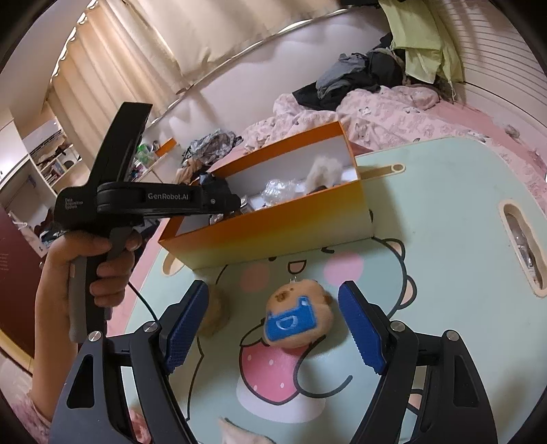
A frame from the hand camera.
Is the gap between the camera and the point at (371,264) smaller than 0.24m? Write 1 for yes and 0 for no.
Answer: 1
What depth would a depth sensor at the camera report for the point at (112,140)? I need it in m. Answer in a sentence.
Answer: In this image, the depth of the point at (112,140) is roughly 0.111m.
How far away from the viewer does the point at (329,333) sit? I need it in m. Tell me briefly.
Answer: The depth of the point at (329,333) is 0.138m.
How far does the camera sit from the point at (377,177)? I need it in m. Answer in a sentence.
Answer: From the viewpoint of this photo, the point at (377,177) is 0.218m away.
Let me know the depth of the point at (362,98). I need it in m. Tell me briefly.
Answer: The point at (362,98) lies at roughly 0.666m from the camera.
Depth-wise, the point at (364,285) or the point at (159,121): which comes first? Answer in a sentence.
Answer: Between the point at (364,285) and the point at (159,121), the one more in the foreground is the point at (364,285).
